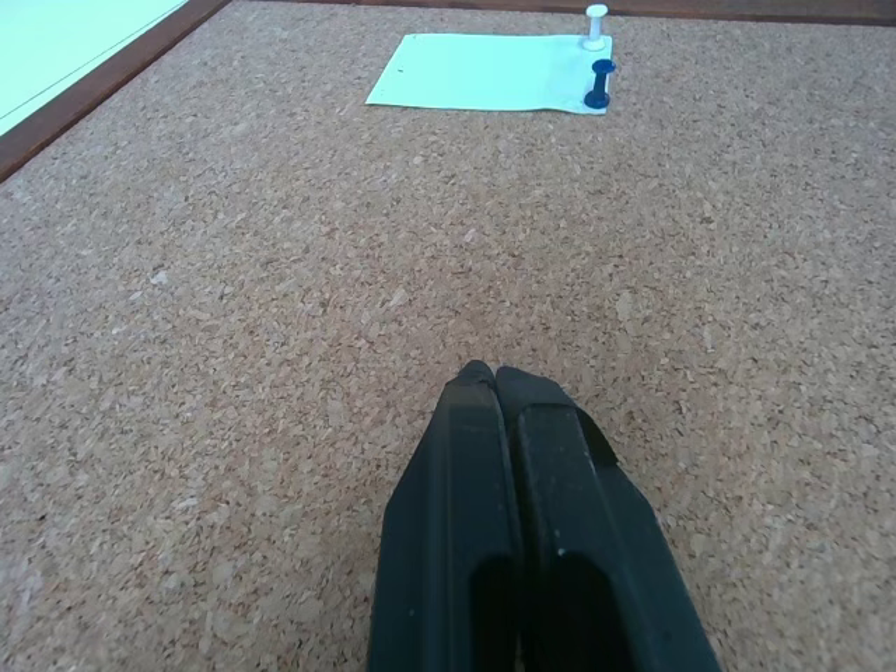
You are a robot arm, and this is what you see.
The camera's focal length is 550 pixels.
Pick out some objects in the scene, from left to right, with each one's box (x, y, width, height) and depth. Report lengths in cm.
- light green paper: [367, 34, 245, 81]; 18.8 cm
- white push pin: [581, 4, 27, 48]; 18.8 cm
- blue push pin: [584, 59, 32, 50]; 16.4 cm

